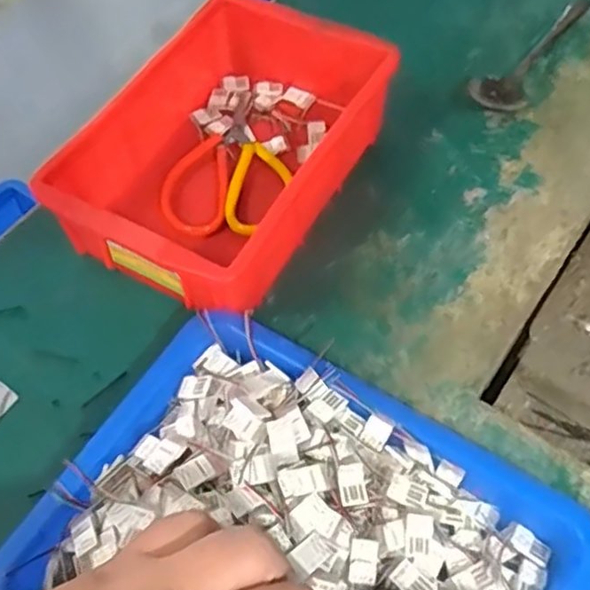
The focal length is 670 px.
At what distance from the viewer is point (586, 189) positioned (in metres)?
0.406

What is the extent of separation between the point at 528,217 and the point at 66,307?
0.271m

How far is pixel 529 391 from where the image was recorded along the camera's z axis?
0.358 m

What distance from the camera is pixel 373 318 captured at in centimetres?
36.7

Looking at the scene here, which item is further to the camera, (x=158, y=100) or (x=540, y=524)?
(x=158, y=100)

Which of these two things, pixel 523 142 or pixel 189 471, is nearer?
pixel 189 471

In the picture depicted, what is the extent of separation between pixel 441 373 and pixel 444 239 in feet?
0.277

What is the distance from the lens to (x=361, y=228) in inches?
15.65

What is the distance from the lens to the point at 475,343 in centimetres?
35.9

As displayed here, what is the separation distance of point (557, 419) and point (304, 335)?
0.139 meters

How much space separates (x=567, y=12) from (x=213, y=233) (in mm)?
306

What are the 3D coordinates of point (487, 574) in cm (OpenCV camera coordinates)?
(8.2, 12.0, 29.0)

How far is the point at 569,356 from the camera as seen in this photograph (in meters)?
0.357

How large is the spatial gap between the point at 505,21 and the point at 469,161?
13.7 centimetres

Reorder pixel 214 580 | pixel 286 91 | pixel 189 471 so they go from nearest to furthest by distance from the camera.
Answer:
pixel 214 580 → pixel 189 471 → pixel 286 91

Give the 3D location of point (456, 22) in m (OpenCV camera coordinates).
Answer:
(0.115, -0.194, 0.485)

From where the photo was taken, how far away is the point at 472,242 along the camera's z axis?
1.280 ft

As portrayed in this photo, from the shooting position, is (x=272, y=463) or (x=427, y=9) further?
(x=427, y=9)

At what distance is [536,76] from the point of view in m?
0.454

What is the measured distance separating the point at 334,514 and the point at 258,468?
3.8 cm

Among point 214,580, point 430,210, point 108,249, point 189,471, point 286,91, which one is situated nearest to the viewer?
point 214,580

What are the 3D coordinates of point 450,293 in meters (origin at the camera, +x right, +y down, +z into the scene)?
(0.086, -0.001, 0.375)

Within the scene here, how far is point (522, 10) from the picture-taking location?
1.615ft
